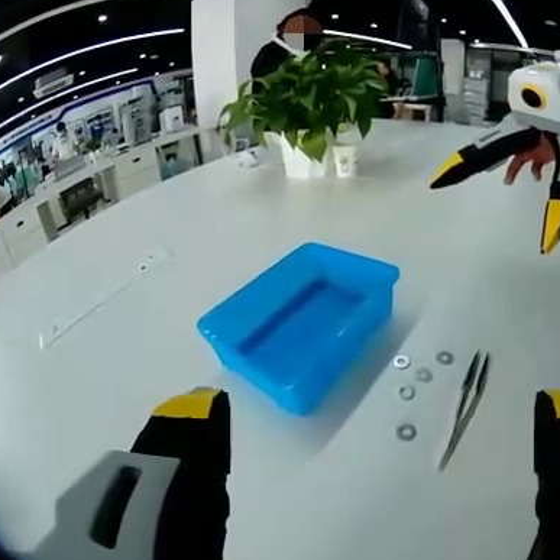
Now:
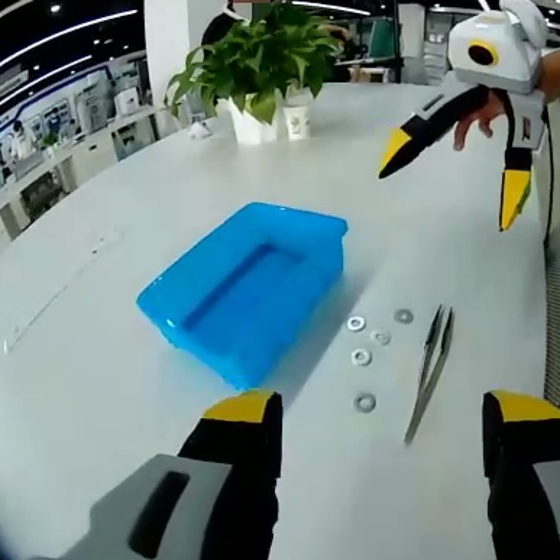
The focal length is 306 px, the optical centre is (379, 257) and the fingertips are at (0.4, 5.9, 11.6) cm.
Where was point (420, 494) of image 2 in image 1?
[449, 512]
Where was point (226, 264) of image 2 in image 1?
[282, 296]
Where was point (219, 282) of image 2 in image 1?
[274, 313]
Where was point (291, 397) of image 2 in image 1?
[338, 424]
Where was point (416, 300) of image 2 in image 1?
[456, 343]
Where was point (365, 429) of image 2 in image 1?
[405, 455]
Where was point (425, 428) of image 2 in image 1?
[458, 455]
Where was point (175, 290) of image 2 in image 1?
[234, 317]
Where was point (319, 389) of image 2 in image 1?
[365, 419]
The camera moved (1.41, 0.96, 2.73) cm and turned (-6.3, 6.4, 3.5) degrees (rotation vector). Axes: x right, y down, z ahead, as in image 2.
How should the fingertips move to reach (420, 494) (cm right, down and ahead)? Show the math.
Same point in image 1: (449, 512)
Lens distortion: too large to triangulate
Estimated depth ≈ 14.0 cm
Right of the camera ≈ 2.4 cm
Down from the camera ≈ 14.0 cm
Offset = (right, down, depth) - fingertips = (2.4, 14.0, 14.0) - (0.4, 5.9, 11.6) = (2.0, 8.1, 2.4) cm
Between the fingers? no
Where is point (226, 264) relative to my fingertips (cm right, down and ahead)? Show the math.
Same point in image 1: (282, 296)
Lens distortion: too large to triangulate
Estimated depth ≈ 27.9 cm
Right of the camera ≈ -15.4 cm
Down from the camera ≈ 0.6 cm
Offset = (right, down, depth) - fingertips = (-15.4, 0.6, 27.9) - (0.4, 5.9, 11.6) = (-15.8, -5.3, 16.3) cm
Between the fingers? no
